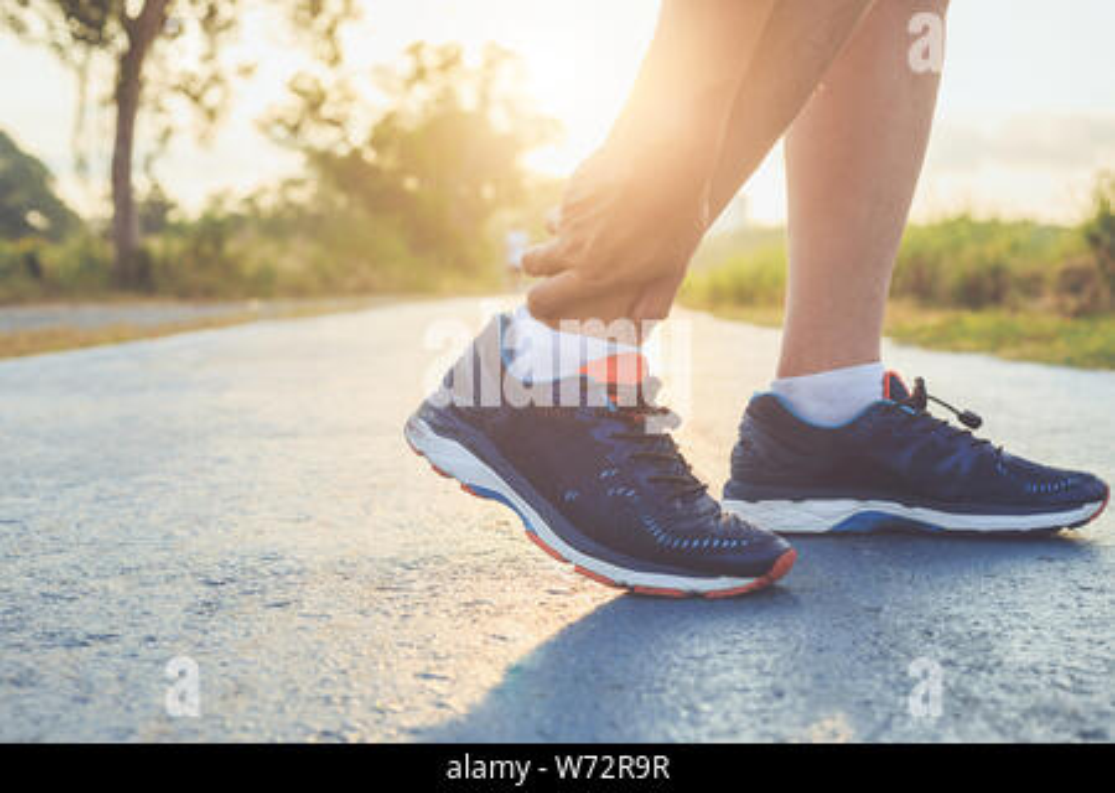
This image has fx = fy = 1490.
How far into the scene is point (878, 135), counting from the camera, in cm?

112.9

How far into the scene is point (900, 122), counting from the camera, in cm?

113.1

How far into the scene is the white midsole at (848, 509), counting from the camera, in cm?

109.9

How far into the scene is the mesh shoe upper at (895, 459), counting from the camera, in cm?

109.8

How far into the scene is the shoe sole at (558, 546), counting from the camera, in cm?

97.2

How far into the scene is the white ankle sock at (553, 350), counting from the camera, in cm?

101.4

